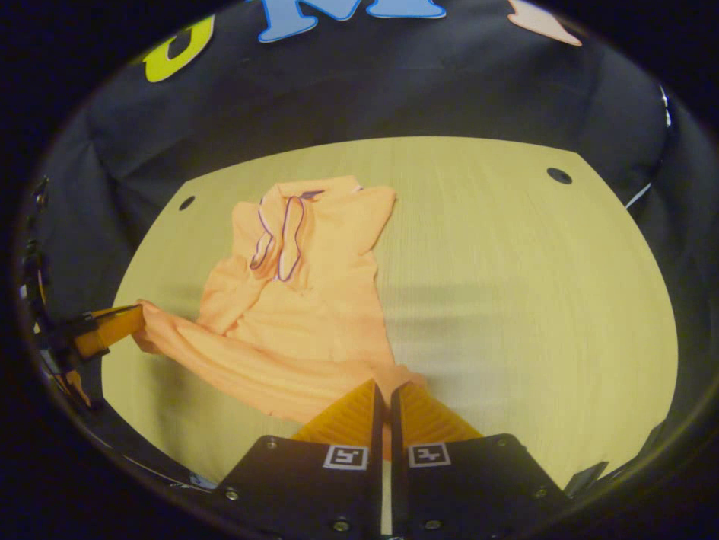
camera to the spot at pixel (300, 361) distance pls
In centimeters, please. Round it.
The spot at pixel (300, 361) sits about 22 cm away.
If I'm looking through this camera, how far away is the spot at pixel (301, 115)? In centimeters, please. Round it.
Approximately 43 cm.
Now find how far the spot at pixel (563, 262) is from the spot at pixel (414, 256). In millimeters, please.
roughly 190 mm
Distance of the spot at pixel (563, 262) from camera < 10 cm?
nope
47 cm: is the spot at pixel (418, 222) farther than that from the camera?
nope
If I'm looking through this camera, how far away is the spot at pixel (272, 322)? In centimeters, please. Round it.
About 25 cm.
